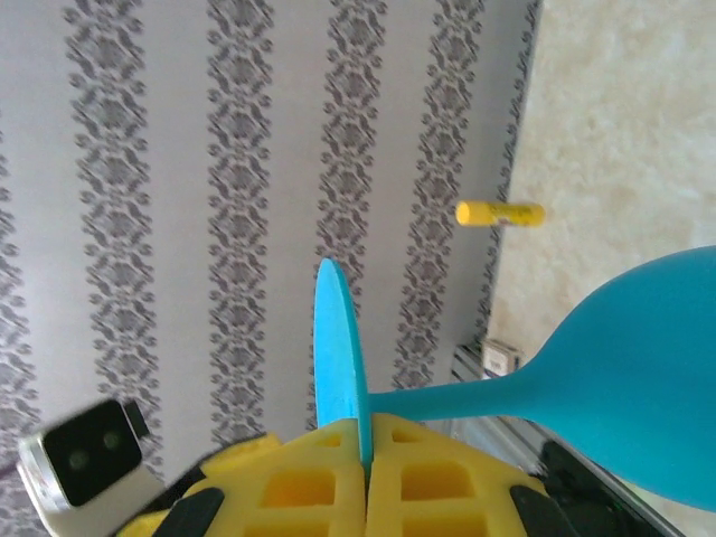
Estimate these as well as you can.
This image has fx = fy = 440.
**Question:** Need depth of the spot at <27, 449> from the camera. Round it. Write numbers in words.
**Answer:** Twenty centimetres.

**Question:** Distance between the spot at <27, 449> and the spot at <491, 363> please
Round it. Write numbers in words.
**Answer:** Fifty centimetres.

**Question:** What's the camera's distance to the spot at <150, 149>? Round it. Write numbers in words.
**Answer:** Forty-nine centimetres.

**Question:** Is the spot at <189, 322> further back in the scene than the spot at <615, 149>? Write 1 for yes and 0 for no.
**Answer:** 1

